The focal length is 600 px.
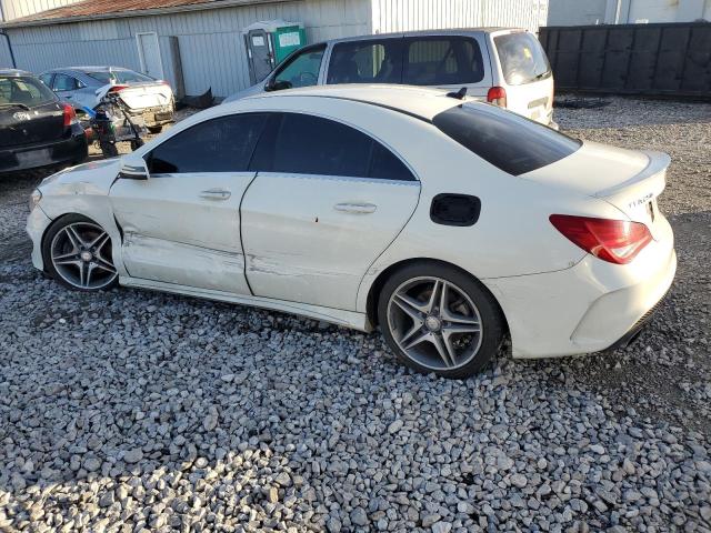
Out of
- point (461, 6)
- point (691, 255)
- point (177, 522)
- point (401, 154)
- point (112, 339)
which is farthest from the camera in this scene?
point (461, 6)

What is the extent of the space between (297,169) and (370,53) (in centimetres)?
468

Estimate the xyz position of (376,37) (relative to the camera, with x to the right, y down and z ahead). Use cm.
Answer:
(27, -300, 779)

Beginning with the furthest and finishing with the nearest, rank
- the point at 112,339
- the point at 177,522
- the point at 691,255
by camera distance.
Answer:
the point at 691,255
the point at 112,339
the point at 177,522

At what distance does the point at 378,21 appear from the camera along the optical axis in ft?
44.2

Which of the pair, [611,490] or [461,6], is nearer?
[611,490]

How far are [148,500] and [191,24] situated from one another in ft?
55.3

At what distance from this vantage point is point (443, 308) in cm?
334

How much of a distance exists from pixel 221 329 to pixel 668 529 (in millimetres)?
2879

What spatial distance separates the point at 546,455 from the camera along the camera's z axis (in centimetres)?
284

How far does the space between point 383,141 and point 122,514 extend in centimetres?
231

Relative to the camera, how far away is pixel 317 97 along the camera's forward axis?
3.84 m

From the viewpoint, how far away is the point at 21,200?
7.88m

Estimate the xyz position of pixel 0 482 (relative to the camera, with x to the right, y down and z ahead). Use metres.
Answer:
(-1.69, 1.03, 2.84)

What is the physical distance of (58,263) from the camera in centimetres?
479

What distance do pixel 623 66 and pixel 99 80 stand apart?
12066 mm

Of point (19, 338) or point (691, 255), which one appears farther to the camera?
point (691, 255)

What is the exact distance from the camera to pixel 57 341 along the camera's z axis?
161 inches

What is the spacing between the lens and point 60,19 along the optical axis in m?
20.0

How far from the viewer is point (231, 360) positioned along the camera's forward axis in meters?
3.77

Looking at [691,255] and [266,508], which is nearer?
[266,508]

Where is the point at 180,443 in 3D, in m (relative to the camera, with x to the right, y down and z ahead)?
(-0.90, 0.91, 3.05)

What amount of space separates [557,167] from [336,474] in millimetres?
2013
